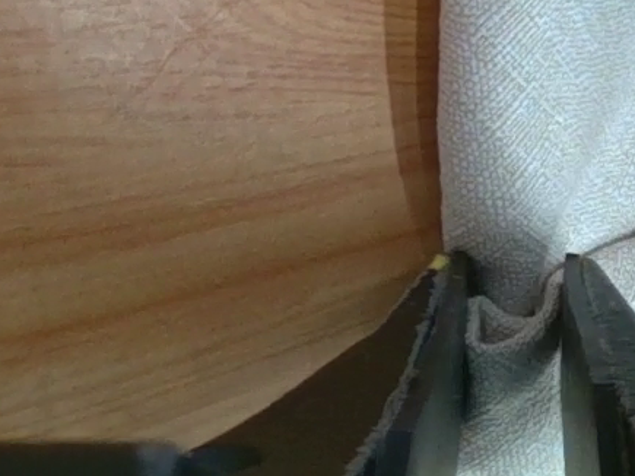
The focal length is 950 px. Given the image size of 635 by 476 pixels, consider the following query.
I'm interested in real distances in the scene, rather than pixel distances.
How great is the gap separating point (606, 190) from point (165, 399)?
78mm

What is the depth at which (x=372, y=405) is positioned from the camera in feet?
0.30

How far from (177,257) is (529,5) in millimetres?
61

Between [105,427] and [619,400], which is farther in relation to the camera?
[105,427]

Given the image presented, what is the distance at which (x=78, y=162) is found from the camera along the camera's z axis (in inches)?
4.65

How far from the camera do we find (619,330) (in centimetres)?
10.8

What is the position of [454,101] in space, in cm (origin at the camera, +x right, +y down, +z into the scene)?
(2.0, -2.0, 13.8)

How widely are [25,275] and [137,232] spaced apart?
0.01 m

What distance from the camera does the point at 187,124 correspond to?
4.87 inches

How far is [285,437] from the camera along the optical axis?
0.08 meters

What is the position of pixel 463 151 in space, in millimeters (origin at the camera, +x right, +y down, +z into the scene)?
(22, -13, 140)

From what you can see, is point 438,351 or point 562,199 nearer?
point 438,351

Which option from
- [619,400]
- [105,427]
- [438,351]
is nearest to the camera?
[619,400]

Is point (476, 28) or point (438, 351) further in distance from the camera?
point (476, 28)

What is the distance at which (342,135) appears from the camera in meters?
0.14

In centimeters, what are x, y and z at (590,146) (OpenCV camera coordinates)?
(4.5, -1.5, 15.2)

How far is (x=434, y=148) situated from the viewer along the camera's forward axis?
145 mm

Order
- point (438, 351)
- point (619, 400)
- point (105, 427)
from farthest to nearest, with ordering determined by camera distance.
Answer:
1. point (105, 427)
2. point (438, 351)
3. point (619, 400)

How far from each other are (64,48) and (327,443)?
5.7cm

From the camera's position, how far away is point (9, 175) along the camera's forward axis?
0.12 m

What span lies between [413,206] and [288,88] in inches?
1.16

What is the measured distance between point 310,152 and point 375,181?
0.041 feet

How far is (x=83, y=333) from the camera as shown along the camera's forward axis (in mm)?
126
